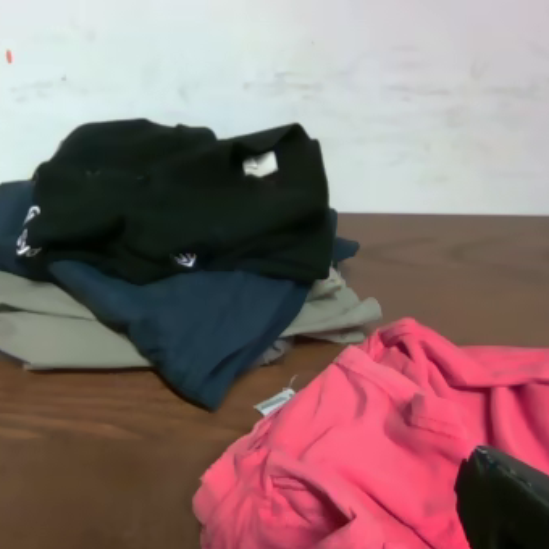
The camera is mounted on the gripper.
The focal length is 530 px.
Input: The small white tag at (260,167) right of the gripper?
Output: yes
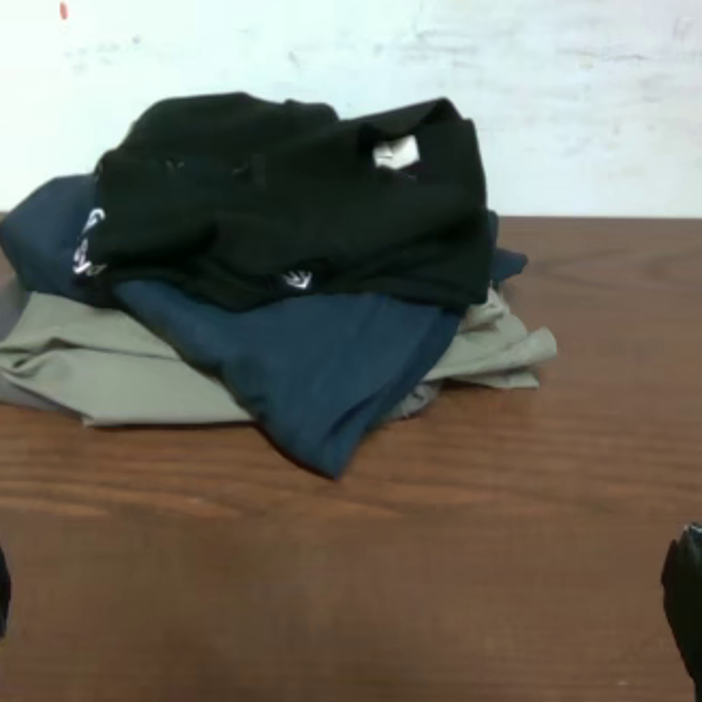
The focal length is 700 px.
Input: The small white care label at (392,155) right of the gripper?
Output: yes
